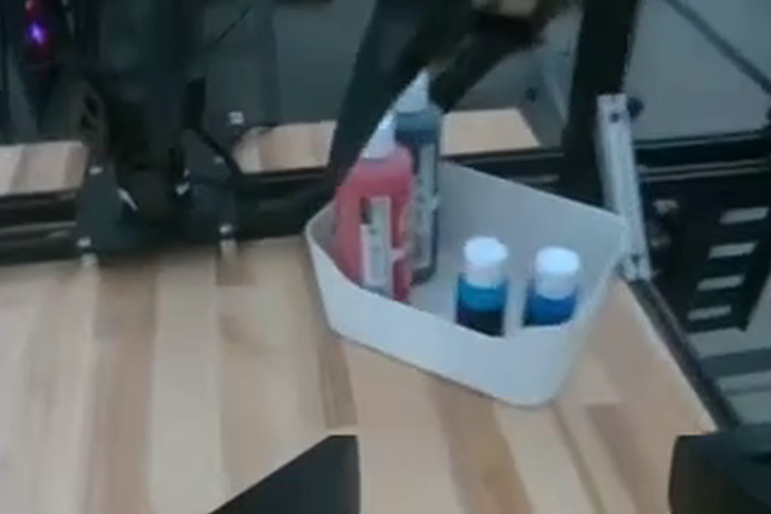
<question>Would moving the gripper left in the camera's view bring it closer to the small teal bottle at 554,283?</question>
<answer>no</answer>
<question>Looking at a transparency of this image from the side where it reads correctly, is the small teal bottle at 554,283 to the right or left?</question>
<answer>right</answer>
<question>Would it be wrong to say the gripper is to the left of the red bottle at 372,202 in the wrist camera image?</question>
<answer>yes</answer>
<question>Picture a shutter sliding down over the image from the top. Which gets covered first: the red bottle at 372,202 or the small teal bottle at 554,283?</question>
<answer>the red bottle</answer>
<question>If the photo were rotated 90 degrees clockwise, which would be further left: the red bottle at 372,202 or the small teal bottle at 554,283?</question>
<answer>the small teal bottle</answer>
